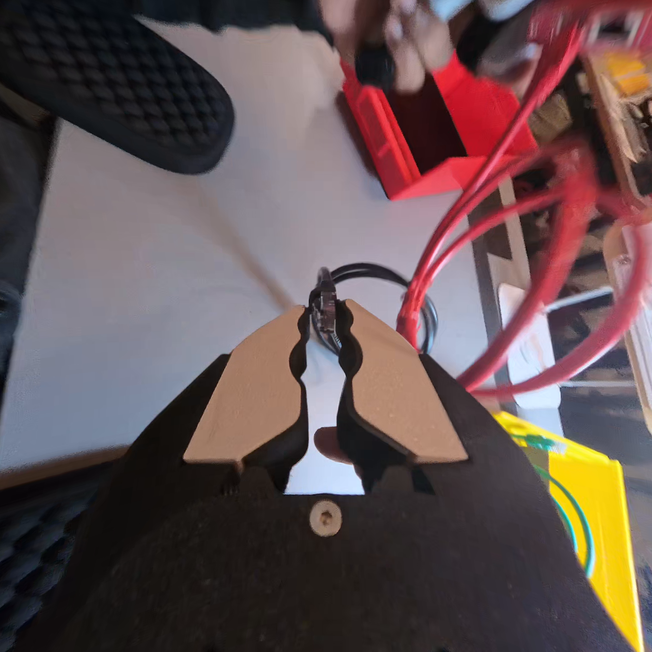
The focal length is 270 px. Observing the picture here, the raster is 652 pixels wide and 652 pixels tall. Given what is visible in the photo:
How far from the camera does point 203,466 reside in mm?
62

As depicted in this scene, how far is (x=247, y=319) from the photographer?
26.9 centimetres

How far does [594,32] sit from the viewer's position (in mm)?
128

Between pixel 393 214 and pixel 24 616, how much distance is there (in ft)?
1.63

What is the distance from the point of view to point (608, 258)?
15.83 inches

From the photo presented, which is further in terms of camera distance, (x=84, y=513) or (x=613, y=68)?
(x=613, y=68)

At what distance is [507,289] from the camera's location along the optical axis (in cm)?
52.0

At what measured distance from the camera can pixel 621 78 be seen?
146.3cm

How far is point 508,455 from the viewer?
0.209ft

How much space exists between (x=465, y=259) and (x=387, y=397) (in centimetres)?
48.0

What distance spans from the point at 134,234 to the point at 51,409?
0.481 feet

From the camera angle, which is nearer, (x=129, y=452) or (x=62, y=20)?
(x=129, y=452)

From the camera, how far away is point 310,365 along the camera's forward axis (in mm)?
292

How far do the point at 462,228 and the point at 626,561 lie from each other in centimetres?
50.9

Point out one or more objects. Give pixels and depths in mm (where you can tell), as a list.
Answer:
- red cord (488, 221)
- black ethernet cord (326, 307)
- red bin (434, 141): 411 mm

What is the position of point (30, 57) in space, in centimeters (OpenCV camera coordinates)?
(-22.7, -20.6, 21.0)

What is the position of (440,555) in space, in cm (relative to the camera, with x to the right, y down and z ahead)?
(1.9, 3.8, 4.5)

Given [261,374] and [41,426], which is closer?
[261,374]
